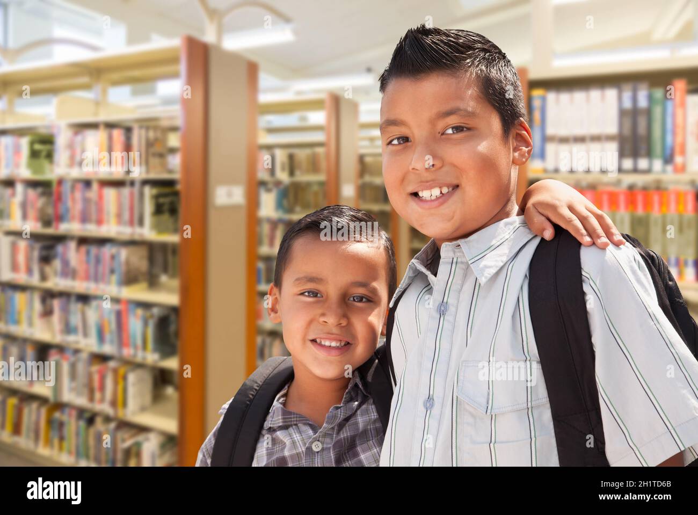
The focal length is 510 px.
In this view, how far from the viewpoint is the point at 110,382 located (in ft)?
9.64

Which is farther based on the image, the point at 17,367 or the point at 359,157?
the point at 359,157

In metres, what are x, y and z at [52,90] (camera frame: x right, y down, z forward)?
(-2.33, -1.31, 3.99)

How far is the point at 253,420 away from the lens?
797 mm

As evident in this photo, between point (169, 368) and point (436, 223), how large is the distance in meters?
2.73

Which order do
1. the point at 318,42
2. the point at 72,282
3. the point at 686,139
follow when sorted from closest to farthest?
1. the point at 686,139
2. the point at 72,282
3. the point at 318,42

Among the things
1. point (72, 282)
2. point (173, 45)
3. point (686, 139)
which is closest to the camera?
point (686, 139)

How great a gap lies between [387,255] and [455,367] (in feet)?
0.87

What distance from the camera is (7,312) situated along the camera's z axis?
3586mm

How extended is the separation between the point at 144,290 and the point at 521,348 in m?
2.77

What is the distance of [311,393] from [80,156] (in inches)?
112

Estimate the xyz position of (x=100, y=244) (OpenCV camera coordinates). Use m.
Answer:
(-1.53, -0.08, 3.13)

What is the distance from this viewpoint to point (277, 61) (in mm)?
8656

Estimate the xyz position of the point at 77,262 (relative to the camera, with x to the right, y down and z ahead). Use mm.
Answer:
(-1658, 33, 3096)

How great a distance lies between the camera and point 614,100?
2.09m

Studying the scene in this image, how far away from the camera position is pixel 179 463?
2633mm

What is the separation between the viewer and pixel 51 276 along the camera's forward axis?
329 centimetres

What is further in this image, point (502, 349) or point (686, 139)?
point (686, 139)

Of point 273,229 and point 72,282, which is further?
point 273,229

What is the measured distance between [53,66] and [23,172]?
80 cm

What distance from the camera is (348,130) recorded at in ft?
13.5

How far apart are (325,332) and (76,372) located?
2.93 meters

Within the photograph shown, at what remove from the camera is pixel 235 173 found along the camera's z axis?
8.92ft
